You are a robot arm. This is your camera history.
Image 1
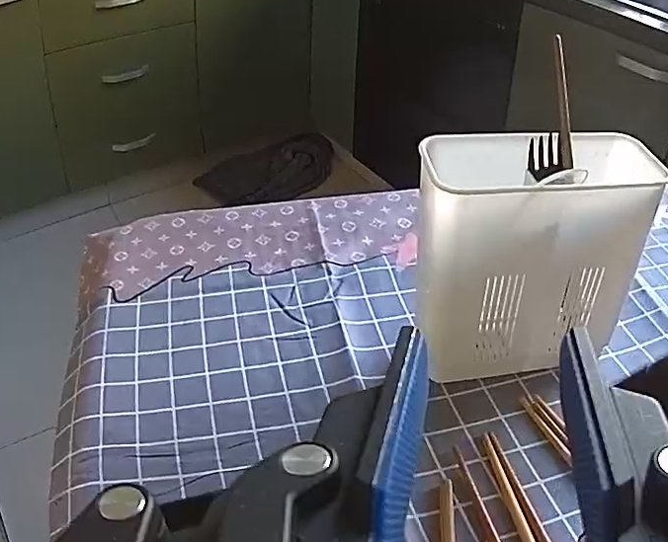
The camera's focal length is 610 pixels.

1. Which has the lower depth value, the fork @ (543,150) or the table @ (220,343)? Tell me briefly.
The fork is closer.
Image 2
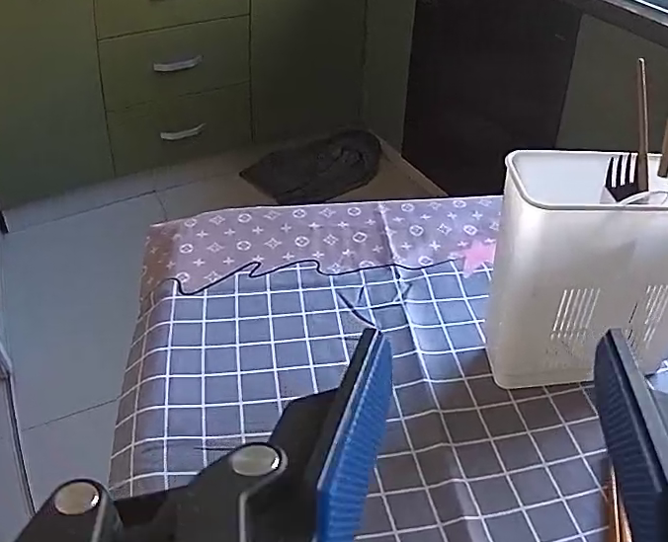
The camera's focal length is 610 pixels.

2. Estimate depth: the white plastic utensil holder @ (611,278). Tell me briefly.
Roughly 33.5 cm.
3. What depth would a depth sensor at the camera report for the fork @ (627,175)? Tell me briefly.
The fork @ (627,175) sits about 35.3 cm away.
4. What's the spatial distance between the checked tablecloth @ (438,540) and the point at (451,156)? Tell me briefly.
Looks like 147.4 cm.
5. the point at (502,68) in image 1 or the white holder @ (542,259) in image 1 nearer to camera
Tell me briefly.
The white holder @ (542,259) in image 1, I think.
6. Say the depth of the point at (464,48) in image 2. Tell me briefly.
I'd say 146.5 cm.
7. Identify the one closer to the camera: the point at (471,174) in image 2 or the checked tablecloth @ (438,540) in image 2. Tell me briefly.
I'd say the checked tablecloth @ (438,540) in image 2.
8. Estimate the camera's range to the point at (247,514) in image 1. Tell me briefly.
Close to 7.8 cm.
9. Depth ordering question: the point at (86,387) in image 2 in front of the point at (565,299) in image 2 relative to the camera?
no
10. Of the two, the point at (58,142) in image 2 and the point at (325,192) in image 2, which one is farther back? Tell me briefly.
The farther one is the point at (325,192) in image 2.
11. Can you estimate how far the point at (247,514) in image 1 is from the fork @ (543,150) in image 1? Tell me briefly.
It comes to 33.0 cm.
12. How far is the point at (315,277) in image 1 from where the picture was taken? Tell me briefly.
Somewhere near 49.7 cm.
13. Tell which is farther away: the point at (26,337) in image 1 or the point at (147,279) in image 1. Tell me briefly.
The farther one is the point at (26,337) in image 1.
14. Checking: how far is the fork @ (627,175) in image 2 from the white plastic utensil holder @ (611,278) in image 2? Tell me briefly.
~7.3 cm
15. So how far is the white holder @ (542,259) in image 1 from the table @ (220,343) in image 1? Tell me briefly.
Best guess: 23.7 cm.
